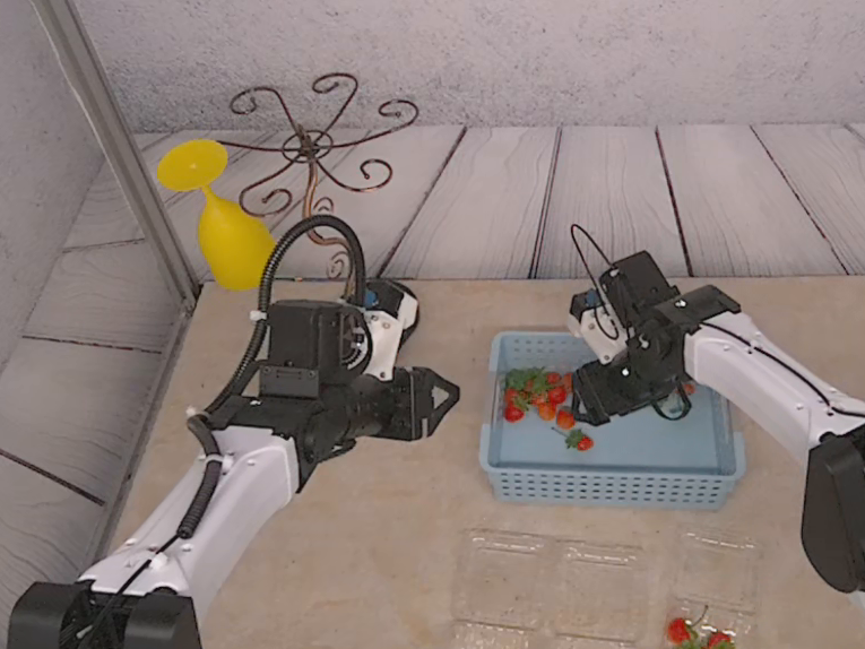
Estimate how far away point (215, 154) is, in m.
0.912
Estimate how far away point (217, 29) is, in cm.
97.4
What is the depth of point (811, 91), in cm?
104.5
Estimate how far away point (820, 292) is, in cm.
123.6
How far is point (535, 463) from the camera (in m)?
1.064
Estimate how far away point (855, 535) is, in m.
0.629
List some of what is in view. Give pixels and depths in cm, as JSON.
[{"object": "yellow plastic wine glass", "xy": [227, 236], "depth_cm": 95.4}, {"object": "bronze wire glass rack", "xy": [312, 148], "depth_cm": 93.9}]
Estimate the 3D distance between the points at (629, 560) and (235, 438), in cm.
48.7
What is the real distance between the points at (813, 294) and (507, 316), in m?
0.444
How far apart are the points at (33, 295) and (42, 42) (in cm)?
28.2
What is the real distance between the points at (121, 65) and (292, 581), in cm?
63.6
